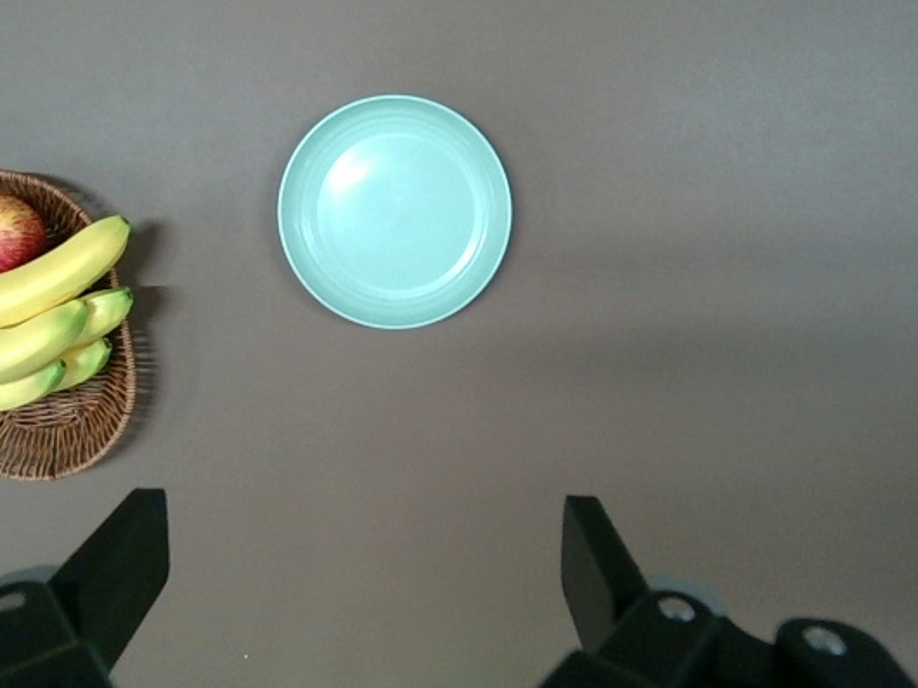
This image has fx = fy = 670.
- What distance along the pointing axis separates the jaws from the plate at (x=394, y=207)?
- 431 mm in the pointing direction.
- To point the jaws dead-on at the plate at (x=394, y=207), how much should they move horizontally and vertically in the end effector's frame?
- It's 3 mm left and 88 mm up.
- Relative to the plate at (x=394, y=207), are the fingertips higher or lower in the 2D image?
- In the 2D image, the fingertips appear lower than the plate at (x=394, y=207).
